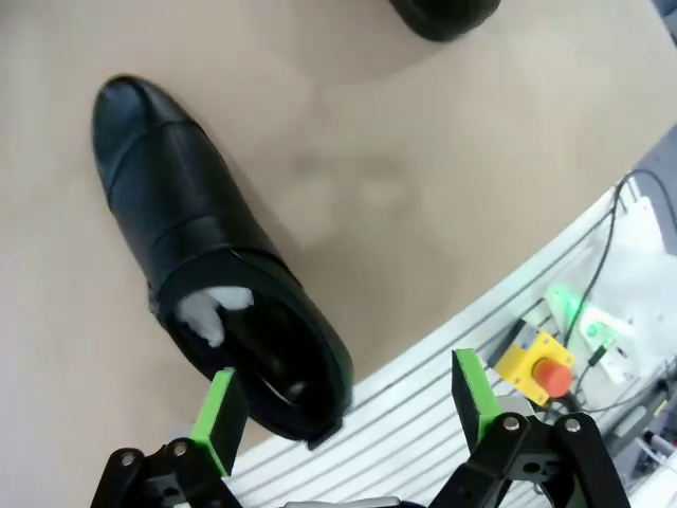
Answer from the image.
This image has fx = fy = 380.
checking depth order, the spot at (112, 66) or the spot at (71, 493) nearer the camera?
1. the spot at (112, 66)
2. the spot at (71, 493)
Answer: 1.
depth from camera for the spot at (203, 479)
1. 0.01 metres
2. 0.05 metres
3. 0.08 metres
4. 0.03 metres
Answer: 3.
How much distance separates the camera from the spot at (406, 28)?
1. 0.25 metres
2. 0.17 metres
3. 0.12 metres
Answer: 1.
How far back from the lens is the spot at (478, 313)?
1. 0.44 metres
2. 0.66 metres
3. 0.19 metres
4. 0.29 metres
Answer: 1.
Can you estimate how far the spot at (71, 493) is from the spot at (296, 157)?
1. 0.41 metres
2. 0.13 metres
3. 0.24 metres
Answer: 1.
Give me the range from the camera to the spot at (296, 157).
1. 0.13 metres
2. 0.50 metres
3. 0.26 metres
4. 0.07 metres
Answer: 3.
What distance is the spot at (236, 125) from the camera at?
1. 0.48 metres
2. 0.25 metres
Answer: 2.
